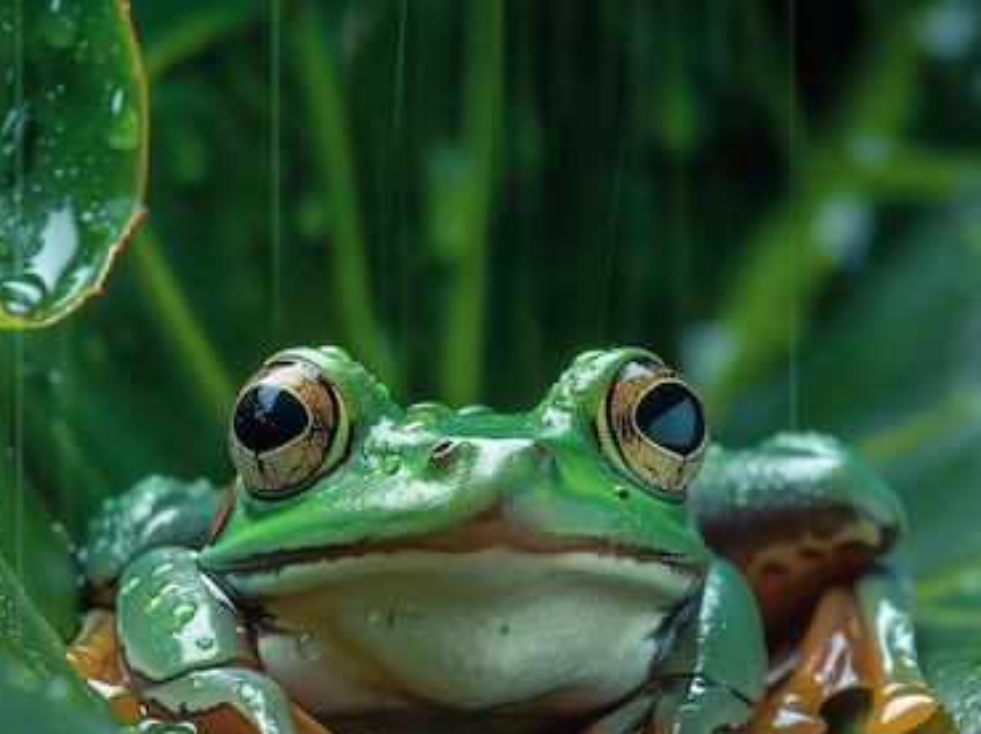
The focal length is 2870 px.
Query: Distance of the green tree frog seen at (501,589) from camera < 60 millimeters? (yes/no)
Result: no
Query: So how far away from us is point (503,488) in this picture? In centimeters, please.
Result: about 13.5 centimeters
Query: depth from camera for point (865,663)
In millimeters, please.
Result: about 172 millimeters
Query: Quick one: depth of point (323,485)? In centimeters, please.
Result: about 14.4 centimeters
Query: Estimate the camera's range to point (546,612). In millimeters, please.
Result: about 143 millimeters
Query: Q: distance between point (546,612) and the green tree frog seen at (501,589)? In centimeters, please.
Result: about 0.4 centimeters
